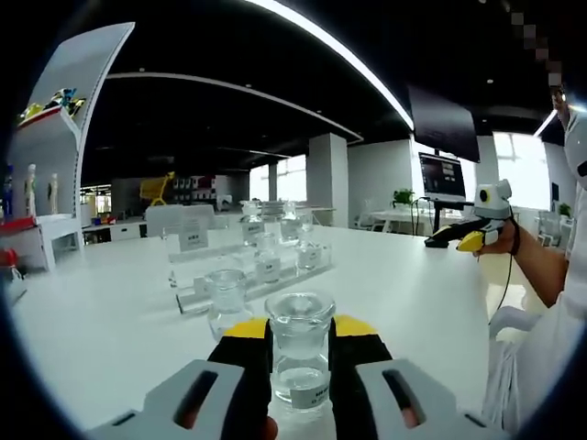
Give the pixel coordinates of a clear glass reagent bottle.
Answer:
(301, 356)

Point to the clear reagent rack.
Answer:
(240, 285)

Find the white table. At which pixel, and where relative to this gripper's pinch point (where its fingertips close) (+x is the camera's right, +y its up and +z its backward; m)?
(423,294), offset (0.211, -0.070, -0.140)

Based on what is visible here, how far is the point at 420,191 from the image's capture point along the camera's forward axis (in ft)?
13.138

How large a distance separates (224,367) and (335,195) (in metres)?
4.314

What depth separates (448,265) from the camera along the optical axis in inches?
14.83

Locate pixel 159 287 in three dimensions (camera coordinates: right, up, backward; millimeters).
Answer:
(-278, -126, -293)

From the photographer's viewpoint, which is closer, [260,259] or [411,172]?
[260,259]

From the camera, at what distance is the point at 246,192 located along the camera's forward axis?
580.3 cm

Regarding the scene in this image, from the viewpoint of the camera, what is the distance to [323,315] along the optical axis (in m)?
0.089

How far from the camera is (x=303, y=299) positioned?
0.335 ft

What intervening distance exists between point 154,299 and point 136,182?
5.373 metres

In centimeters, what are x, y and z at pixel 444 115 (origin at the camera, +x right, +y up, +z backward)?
(77.4, 58.2, -69.8)

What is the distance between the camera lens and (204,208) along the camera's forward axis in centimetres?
107.7

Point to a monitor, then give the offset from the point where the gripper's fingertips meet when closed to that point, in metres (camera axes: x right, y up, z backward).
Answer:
(444, 174), offset (0.787, 0.317, -0.692)

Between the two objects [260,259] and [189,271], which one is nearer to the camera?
[189,271]

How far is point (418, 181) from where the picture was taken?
4013mm

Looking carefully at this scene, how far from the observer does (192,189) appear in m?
4.859

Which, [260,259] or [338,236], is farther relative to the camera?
[338,236]

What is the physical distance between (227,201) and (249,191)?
0.877 metres

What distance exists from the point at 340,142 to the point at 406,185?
193.8 cm
